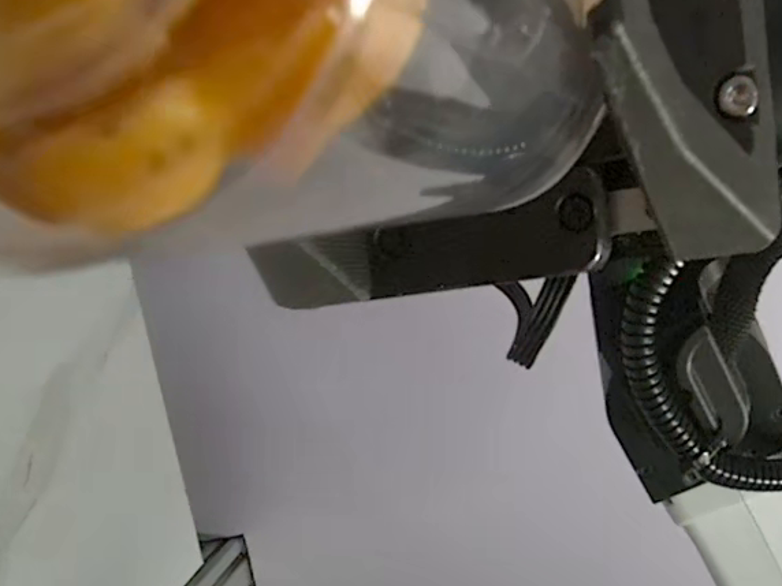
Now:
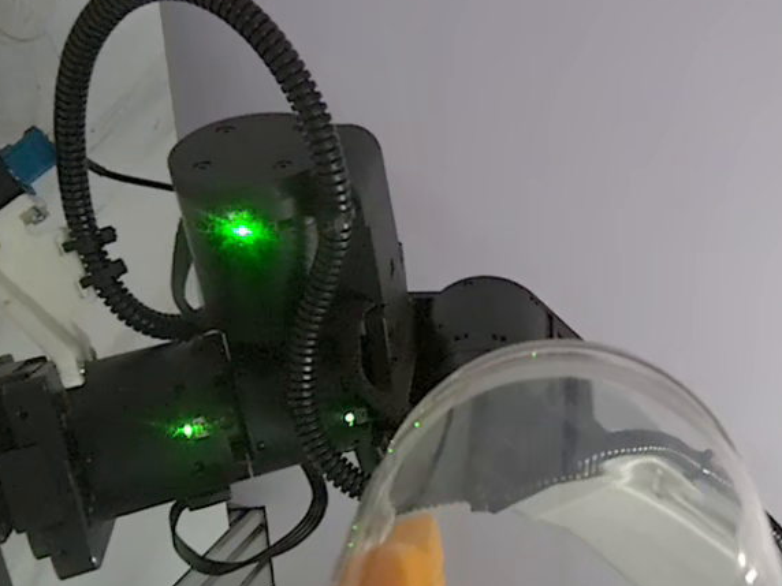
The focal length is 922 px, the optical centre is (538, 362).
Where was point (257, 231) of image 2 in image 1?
moved
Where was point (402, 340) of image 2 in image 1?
moved
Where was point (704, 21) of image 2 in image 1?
out of view
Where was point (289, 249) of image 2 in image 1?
moved
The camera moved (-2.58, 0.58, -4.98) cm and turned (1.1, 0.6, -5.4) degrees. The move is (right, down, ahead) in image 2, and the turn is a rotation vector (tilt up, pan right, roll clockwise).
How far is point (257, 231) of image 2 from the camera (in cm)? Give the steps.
Match in image 1: it moved, so can't triangulate
Depth by eye ~ 30.9 cm
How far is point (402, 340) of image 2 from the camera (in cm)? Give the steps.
Match in image 1: it moved, so can't triangulate
Depth by eye ~ 35.2 cm
